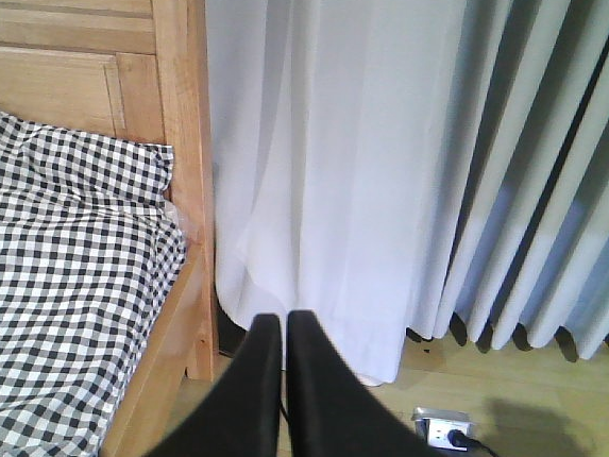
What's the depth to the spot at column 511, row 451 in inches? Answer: 45.2 inches.
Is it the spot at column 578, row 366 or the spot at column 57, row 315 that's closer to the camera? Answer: The spot at column 57, row 315.
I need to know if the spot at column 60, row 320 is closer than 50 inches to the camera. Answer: Yep.
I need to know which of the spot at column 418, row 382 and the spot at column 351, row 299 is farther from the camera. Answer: The spot at column 418, row 382.
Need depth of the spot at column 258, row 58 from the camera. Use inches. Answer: 36.2 inches.
